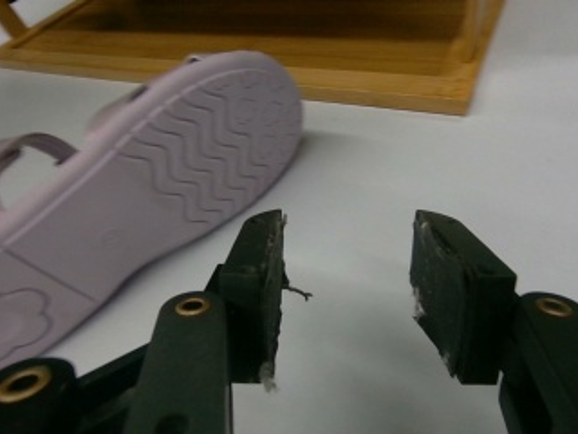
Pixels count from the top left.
Query: Does the point at <537, 230> fall at a range of less than 220 mm from the camera?
Result: Yes
Query: What's the distance between the point at <506, 82> and the point at <362, 100>?
Result: roughly 79 mm
Query: Would you say the point at <224, 143> sits under 250 mm away from the camera?
Result: Yes
